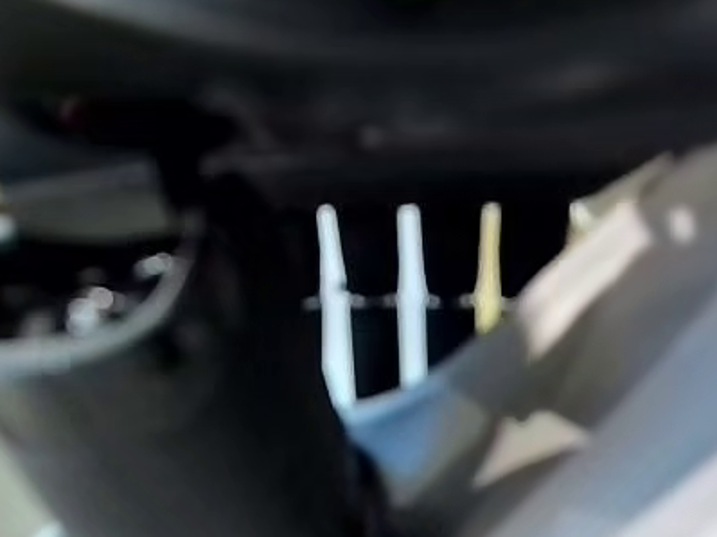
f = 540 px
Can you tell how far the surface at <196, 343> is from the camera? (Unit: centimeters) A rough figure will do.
Depth: 5 centimeters.

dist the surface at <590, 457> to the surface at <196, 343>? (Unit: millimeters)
Approximately 65 millimeters.

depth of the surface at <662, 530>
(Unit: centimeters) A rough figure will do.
About 7 centimeters.

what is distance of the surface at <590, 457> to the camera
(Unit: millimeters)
Its depth is about 83 millimeters.

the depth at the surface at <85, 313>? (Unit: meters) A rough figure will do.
It's roughly 0.06 meters from the lens.

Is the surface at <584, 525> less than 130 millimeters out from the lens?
Yes.

